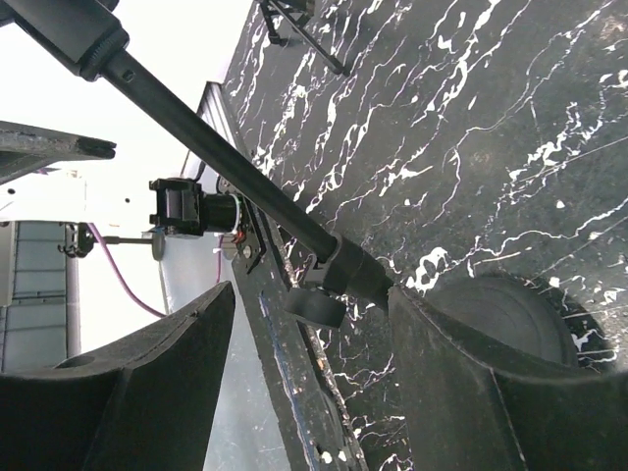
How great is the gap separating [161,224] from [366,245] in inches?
11.74

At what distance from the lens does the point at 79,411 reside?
0.169 ft

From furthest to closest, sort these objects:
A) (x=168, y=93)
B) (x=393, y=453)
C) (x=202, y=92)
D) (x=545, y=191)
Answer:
(x=202, y=92) → (x=393, y=453) → (x=545, y=191) → (x=168, y=93)

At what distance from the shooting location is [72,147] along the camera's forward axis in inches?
4.12

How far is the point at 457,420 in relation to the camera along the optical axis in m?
0.078

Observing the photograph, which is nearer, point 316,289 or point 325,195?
point 316,289

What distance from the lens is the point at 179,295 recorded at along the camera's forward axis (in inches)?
36.90

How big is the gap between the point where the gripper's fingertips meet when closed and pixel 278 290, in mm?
394

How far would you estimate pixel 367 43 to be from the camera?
0.389 metres

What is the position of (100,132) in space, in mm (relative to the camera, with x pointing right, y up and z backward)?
(-432, 215, -770)

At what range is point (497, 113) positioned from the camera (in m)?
0.274

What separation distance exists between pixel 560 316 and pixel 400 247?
0.141 metres

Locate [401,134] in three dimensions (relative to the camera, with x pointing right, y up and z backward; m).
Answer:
(0.079, 0.095, -0.350)

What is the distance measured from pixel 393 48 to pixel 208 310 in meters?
0.334

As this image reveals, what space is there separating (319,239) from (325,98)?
0.315m

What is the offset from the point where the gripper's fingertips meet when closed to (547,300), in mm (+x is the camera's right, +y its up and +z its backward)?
(151, -20, -95)

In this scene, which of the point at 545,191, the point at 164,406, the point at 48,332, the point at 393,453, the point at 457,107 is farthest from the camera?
the point at 48,332

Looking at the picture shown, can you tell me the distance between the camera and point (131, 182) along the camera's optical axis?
50.7cm

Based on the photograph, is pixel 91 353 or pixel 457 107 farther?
pixel 457 107

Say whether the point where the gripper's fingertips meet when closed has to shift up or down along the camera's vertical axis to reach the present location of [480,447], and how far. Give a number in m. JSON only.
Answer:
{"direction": "down", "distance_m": 0.018}

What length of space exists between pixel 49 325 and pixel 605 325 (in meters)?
2.522

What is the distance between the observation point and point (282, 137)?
1.736ft

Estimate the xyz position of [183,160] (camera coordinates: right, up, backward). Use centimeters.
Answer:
(-31.0, 18.6, -90.6)

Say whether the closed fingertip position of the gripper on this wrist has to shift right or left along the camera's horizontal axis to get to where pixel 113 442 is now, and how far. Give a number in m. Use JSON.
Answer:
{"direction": "left", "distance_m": 0.031}

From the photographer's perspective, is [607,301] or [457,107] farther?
[457,107]

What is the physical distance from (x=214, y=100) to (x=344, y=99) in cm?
42.7

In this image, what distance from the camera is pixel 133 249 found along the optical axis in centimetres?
128.6
